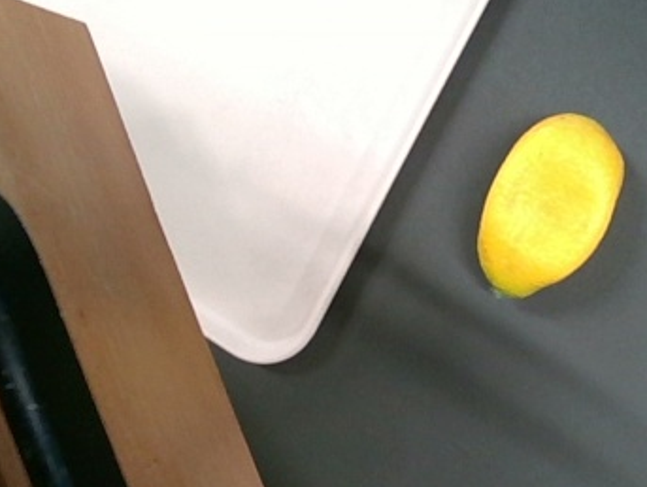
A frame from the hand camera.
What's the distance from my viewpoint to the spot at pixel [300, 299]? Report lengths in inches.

15.2

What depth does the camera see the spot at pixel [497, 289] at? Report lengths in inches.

12.9

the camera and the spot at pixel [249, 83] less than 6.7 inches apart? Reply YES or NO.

NO

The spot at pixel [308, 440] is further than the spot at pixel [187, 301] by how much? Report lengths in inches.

6.9

